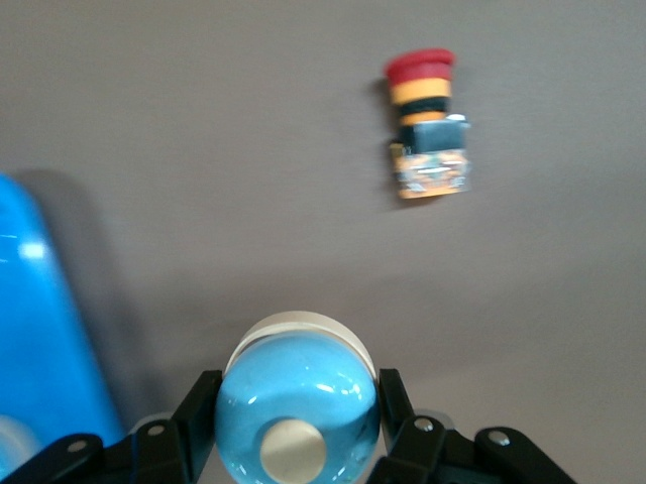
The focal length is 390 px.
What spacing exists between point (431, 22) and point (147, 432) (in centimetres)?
25.1

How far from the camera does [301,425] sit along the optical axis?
4.56 inches

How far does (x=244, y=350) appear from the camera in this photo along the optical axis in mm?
137

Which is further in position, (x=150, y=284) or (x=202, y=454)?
(x=150, y=284)

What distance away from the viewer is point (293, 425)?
115 mm

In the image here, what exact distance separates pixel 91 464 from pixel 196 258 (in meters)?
0.146

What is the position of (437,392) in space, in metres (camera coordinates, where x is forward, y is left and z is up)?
(0.244, -0.071, -0.094)

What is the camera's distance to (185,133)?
0.233m

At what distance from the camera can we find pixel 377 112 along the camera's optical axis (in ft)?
0.769

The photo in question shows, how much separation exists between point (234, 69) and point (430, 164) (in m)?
0.128

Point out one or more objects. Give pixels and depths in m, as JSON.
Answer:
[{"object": "blue bell", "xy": [299, 398], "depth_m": 0.118}]

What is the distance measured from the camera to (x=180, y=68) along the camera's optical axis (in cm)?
23.1

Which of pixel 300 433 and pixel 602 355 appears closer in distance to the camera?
pixel 300 433

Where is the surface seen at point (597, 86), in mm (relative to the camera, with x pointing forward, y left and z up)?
(237, -167, 97)

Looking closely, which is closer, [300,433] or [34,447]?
[300,433]

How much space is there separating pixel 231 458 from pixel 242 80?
0.199 m

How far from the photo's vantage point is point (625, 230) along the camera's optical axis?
24.2cm

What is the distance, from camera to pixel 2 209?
203 mm
